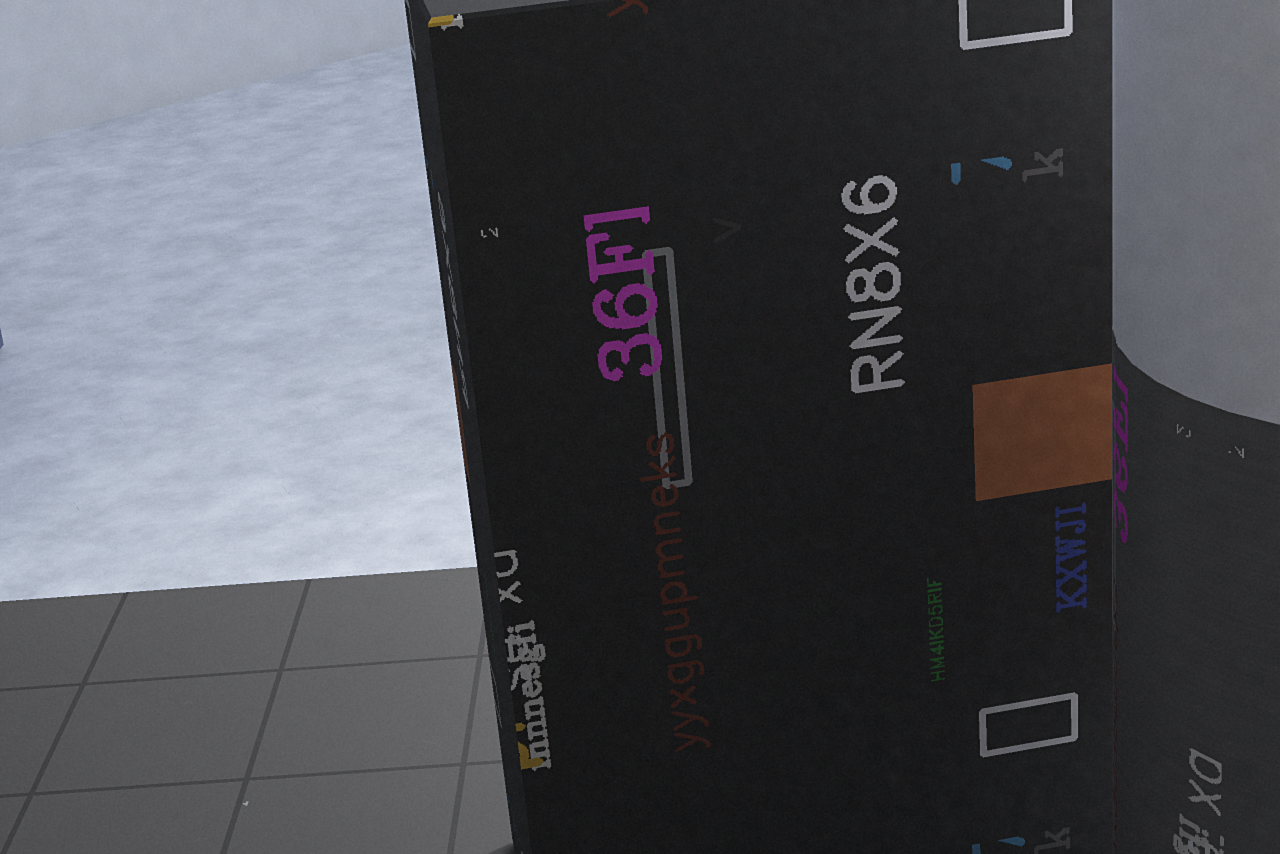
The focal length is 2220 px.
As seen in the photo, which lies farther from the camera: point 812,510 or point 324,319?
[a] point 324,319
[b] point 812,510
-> a
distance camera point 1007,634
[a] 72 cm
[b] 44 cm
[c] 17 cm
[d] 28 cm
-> b
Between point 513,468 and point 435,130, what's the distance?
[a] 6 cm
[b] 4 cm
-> a
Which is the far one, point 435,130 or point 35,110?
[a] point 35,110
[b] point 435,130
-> a
